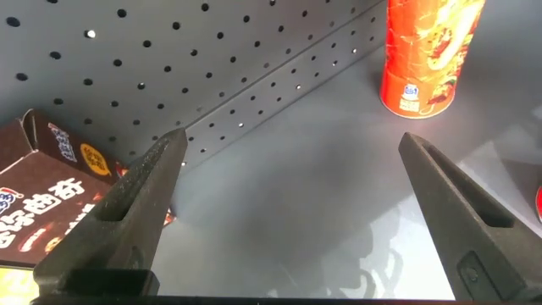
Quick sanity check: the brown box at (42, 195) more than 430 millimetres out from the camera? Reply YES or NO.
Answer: NO.
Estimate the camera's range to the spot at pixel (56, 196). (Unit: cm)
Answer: About 18.4 centimetres.
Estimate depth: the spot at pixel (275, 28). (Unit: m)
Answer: About 0.240 metres.
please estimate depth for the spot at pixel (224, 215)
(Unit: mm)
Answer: About 270 millimetres.
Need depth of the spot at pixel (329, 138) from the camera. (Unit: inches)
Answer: About 11.1 inches.
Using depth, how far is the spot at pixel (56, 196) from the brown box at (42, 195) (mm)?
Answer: About 8 millimetres.
